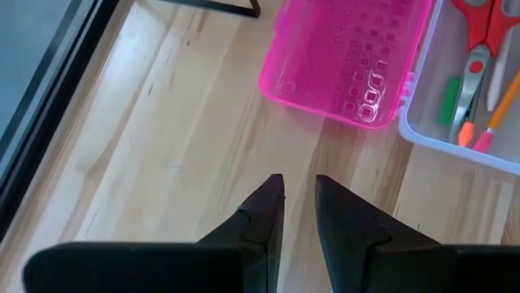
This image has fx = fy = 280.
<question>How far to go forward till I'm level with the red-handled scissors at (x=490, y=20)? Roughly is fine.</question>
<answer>18cm.</answer>
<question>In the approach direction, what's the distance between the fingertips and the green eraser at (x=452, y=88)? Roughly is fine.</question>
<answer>17cm.</answer>
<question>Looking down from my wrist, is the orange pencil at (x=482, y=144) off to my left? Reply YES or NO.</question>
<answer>NO.</answer>
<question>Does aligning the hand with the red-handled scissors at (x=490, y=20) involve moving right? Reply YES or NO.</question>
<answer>YES.</answer>
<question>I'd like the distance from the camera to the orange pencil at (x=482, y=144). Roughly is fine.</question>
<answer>25cm.</answer>
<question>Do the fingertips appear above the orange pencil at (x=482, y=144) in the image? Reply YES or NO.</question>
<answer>NO.</answer>
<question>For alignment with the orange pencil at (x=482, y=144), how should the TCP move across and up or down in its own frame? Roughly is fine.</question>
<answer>17cm right, 3cm down.</answer>
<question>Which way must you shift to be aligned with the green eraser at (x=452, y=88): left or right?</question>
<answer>Right.</answer>
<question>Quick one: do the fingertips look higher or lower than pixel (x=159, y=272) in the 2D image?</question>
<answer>Higher.</answer>
